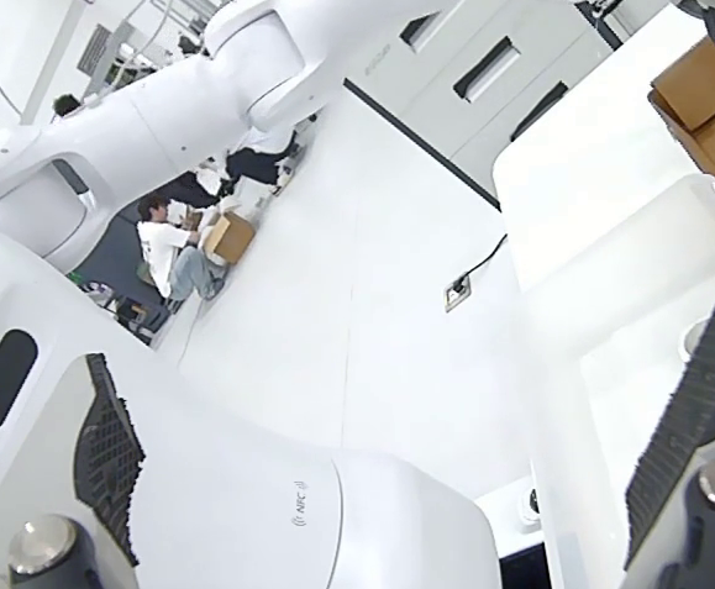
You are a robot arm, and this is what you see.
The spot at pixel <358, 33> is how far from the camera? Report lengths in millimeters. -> 467mm.
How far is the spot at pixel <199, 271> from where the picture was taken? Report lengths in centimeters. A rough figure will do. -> 435cm.
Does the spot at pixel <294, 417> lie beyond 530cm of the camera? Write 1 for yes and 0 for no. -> 0
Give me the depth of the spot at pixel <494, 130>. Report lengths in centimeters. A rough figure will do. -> 107cm.
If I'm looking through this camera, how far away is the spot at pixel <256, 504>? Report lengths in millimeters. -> 451mm.
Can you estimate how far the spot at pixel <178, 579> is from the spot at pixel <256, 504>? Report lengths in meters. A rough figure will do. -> 0.07m.
